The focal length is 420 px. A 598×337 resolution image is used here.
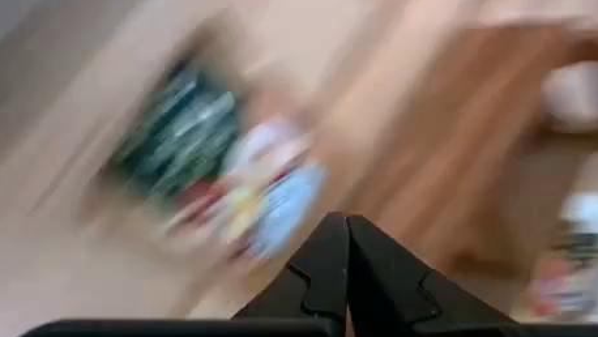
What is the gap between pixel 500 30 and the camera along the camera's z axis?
7.16 inches

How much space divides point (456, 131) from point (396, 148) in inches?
1.00

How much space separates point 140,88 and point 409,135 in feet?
0.351

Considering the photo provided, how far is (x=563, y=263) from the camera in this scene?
321 millimetres

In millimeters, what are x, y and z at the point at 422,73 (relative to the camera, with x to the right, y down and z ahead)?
(55, -42, 186)

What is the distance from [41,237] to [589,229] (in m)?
0.396

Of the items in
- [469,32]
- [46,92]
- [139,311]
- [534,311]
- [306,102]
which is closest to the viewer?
[46,92]

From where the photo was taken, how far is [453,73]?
0.181 meters

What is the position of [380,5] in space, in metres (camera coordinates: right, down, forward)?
(0.032, -0.064, 0.164)

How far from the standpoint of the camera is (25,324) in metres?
0.112

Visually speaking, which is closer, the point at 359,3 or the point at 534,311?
the point at 359,3

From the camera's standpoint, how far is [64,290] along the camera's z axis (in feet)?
0.380

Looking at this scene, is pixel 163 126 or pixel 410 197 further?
pixel 410 197

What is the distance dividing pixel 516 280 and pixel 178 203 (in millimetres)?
149

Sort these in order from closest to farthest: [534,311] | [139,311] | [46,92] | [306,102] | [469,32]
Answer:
1. [46,92]
2. [139,311]
3. [306,102]
4. [469,32]
5. [534,311]

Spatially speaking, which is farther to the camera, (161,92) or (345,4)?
(345,4)

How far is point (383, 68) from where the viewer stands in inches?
6.74

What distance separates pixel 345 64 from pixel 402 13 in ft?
0.124

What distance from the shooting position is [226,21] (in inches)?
5.04

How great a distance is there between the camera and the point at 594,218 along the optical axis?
13.91 inches

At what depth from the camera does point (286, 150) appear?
0.149 m

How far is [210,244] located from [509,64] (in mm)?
134

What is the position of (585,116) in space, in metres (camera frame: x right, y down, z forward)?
(0.134, -0.024, 0.191)
